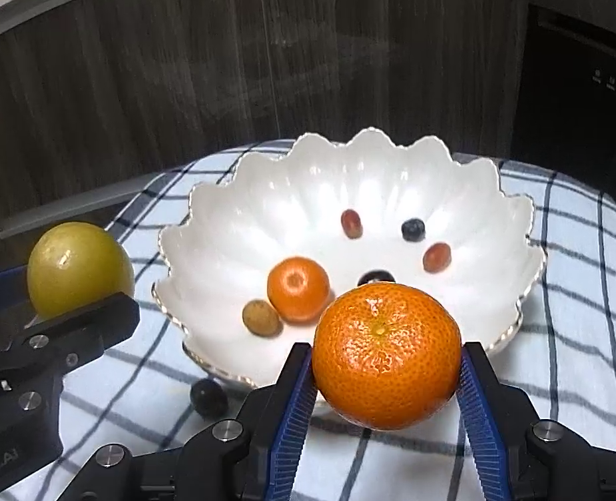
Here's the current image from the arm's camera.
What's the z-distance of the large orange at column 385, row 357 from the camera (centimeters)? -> 10 cm.
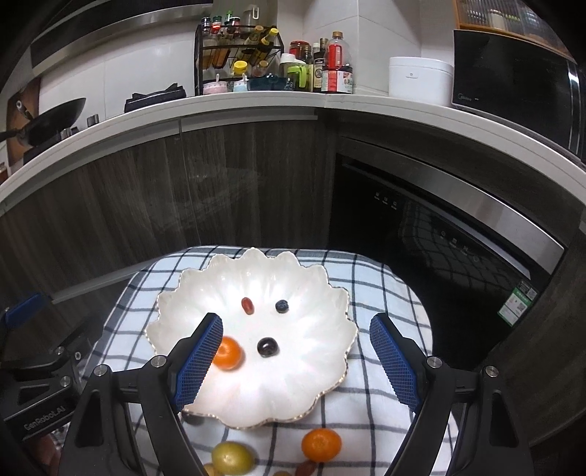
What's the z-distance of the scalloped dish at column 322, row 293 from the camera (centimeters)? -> 34 cm.
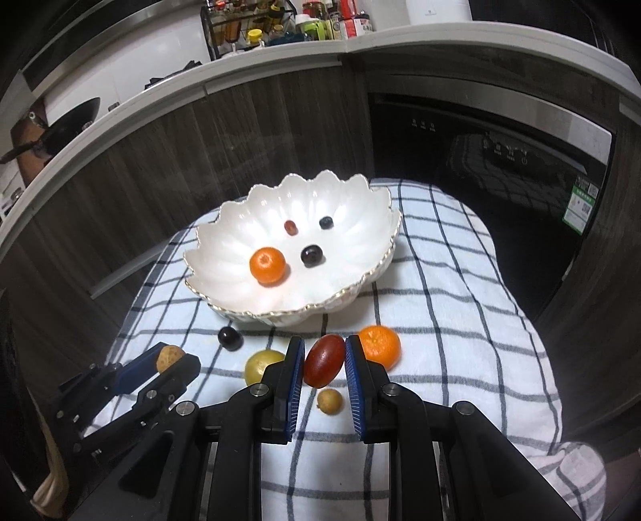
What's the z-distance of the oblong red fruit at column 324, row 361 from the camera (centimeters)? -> 13 cm.
